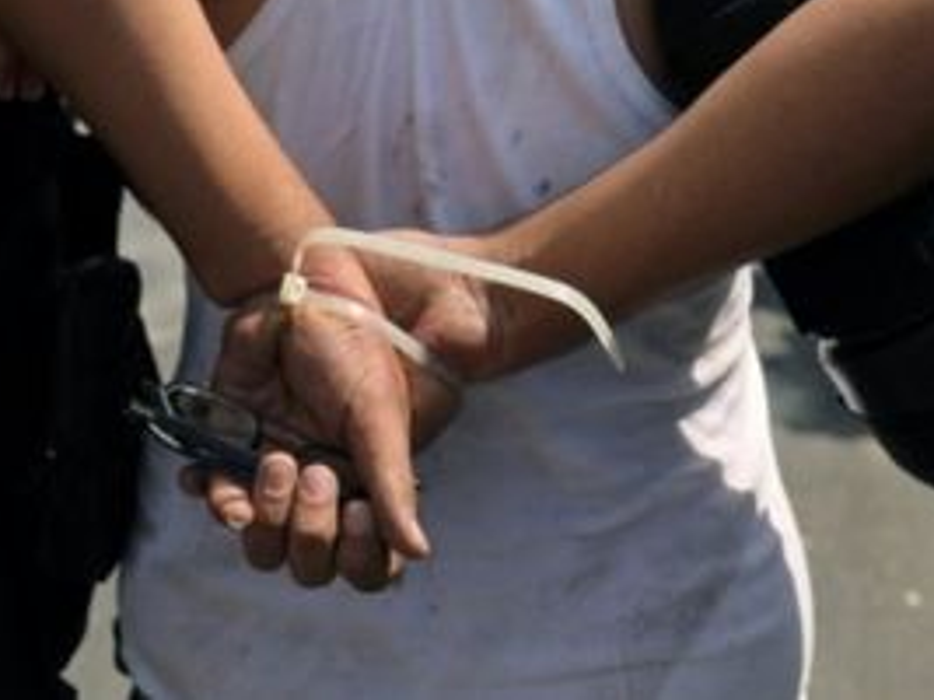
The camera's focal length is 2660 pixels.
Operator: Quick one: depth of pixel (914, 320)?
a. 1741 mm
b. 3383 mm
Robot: a
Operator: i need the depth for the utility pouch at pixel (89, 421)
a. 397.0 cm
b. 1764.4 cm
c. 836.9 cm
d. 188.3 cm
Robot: d
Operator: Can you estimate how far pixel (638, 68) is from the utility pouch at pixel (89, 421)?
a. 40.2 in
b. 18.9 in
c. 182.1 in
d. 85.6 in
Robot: b
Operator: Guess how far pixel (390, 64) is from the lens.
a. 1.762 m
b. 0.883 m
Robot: a
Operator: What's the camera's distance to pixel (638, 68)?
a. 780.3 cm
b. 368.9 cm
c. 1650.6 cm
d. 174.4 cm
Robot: d
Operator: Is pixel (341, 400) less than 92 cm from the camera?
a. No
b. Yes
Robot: a
